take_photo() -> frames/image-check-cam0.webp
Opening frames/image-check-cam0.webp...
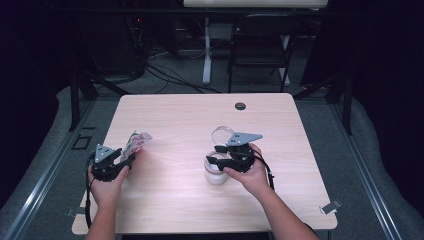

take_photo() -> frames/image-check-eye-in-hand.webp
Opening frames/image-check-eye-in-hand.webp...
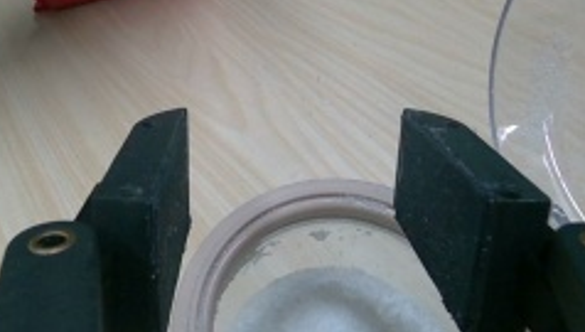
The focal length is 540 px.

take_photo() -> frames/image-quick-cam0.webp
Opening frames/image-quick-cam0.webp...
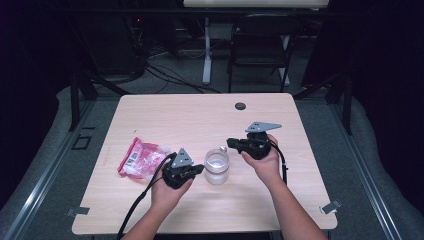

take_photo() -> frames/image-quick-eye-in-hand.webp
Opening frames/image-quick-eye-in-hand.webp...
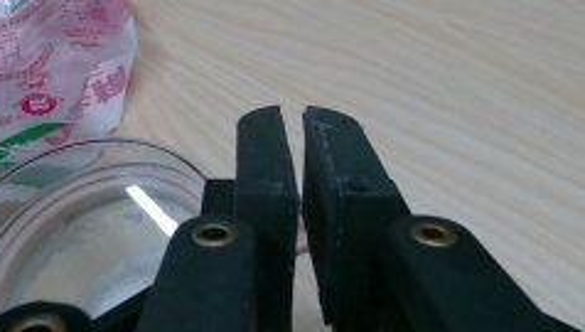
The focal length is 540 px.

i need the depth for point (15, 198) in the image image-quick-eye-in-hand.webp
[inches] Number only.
6.2

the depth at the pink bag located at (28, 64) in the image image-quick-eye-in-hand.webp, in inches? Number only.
12.5

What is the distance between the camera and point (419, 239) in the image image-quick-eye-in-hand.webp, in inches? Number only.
2.8

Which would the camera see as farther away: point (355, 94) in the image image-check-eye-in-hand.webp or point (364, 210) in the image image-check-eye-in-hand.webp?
point (355, 94) in the image image-check-eye-in-hand.webp

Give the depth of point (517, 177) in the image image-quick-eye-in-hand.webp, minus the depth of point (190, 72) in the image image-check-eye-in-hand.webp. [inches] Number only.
-2.5

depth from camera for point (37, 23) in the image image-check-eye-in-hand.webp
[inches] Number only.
14.2

